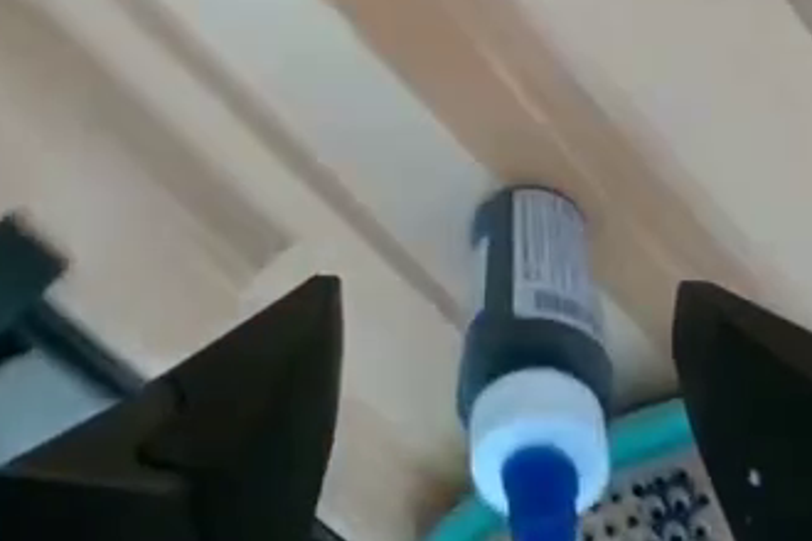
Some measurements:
From the lens, the white label at (552, 293) is about 7.1 inches away.
Relative to my fingers, the white label at (552, 293) is on my right.
